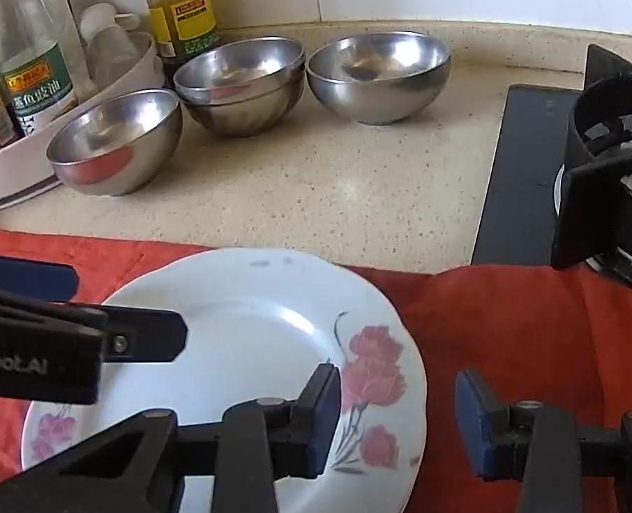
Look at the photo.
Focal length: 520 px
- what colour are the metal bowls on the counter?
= shiny silver
- what's the real distance the red cloth at (566, 330) to the spot at (19, 164)
I need it in cm. Digits only.
= 43.6
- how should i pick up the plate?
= grip it gently by the rim and keep it level, since it looks breakable.
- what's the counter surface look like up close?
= beige with small speckles
- Estimate depth: the spot at (19, 164). I need it in cm. Digits only.
= 40.3
